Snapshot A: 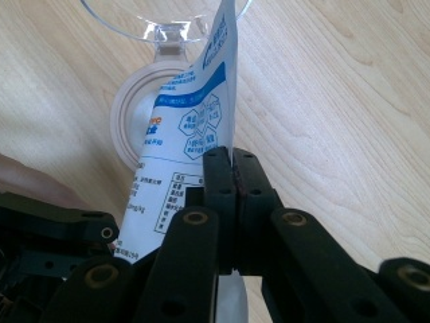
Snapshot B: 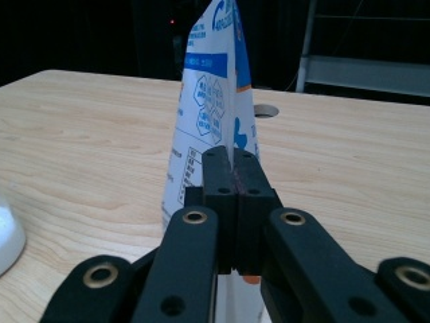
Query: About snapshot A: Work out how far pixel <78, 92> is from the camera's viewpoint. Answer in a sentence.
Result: I'd say 10 in.
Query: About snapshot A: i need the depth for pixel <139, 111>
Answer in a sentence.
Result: Its depth is about 7 in.
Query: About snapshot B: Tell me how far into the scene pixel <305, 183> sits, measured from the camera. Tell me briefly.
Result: Around 12 in.
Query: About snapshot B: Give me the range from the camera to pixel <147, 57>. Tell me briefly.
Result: About 59 in from the camera.
